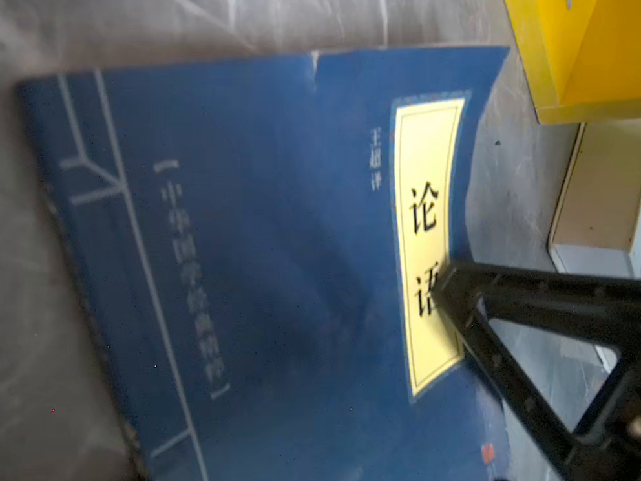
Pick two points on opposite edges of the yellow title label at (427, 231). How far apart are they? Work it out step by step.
Physical span ≈ 9.3 cm
Edges: (426, 385), (429, 102)
Span in the image = √((429 − 426)² + (385 − 102)²) = 283 px
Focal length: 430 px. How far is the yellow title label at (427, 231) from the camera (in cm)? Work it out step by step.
Distance = focal length × physical span / span in the image = 430 × 9.3 / 283 = 14.1 cm
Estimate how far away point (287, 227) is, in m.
0.107
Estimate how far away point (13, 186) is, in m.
0.074
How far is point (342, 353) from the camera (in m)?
0.128
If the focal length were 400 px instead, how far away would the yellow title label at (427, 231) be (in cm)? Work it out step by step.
Distance = focal length × physical span / span in the image = 400 × 9.3 / 283 = 13.1 cm
